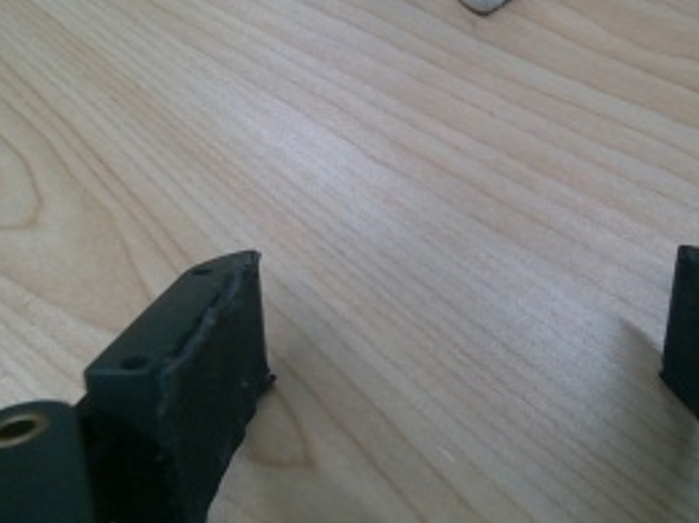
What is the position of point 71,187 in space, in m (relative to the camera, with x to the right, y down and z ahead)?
(-0.059, -0.016, 0.132)

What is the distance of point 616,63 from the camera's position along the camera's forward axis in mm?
134

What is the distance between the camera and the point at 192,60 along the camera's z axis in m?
0.147

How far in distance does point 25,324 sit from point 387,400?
7.0cm

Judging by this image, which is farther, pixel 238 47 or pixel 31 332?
pixel 238 47

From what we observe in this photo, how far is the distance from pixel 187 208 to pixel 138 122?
2.8cm

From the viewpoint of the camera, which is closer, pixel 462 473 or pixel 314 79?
pixel 462 473

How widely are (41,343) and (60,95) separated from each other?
6.3 centimetres

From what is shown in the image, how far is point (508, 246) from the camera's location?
114 mm

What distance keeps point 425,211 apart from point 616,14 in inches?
3.08

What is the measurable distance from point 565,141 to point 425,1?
2.21 inches

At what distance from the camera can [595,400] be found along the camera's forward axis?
0.098m

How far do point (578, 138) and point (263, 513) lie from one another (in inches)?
3.83

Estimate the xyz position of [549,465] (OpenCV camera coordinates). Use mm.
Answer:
(33, 34, 95)

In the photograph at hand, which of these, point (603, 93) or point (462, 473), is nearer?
point (462, 473)

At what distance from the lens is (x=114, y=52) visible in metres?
0.151

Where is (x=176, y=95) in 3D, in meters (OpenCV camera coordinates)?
(-0.040, -0.039, 0.142)

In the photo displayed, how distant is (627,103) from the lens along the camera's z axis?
0.419 ft

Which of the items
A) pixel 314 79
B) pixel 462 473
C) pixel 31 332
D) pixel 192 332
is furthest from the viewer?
pixel 314 79

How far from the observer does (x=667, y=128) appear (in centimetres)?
12.4

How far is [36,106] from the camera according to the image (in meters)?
0.144

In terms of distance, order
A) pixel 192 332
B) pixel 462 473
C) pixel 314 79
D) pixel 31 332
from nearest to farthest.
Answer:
1. pixel 192 332
2. pixel 462 473
3. pixel 31 332
4. pixel 314 79

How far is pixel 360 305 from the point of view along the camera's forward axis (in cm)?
11.2
